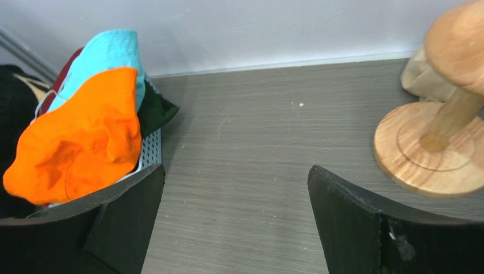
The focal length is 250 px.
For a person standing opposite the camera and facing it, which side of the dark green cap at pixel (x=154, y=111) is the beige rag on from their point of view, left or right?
left
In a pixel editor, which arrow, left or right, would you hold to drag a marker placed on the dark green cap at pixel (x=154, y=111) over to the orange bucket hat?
left
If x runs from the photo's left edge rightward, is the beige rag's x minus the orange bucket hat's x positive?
yes
